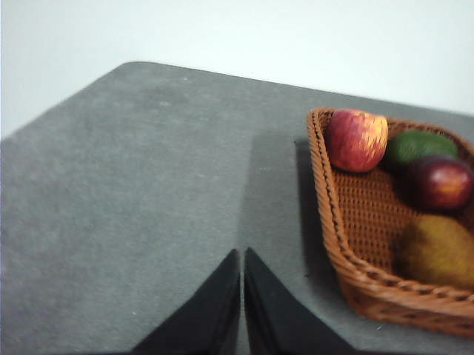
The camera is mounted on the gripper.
> Is the dark red fruit located at (441,183) leftwards compared to the claw?
no
> Is the yellow-brown fruit located at (438,252) leftwards compared to the claw?
no
> Is the red-and-yellow apple located at (356,140) leftwards compared to the claw?
no
> Is the green fruit located at (419,146) leftwards compared to the claw?
no
> How far away does the dark red fruit located at (441,183) sit from the point where this was shot, in millimetres? Leave out the unit.
328
> What's the camera's distance to the red-and-yellow apple located at (356,140), in millimetres? Leave out the unit.
368
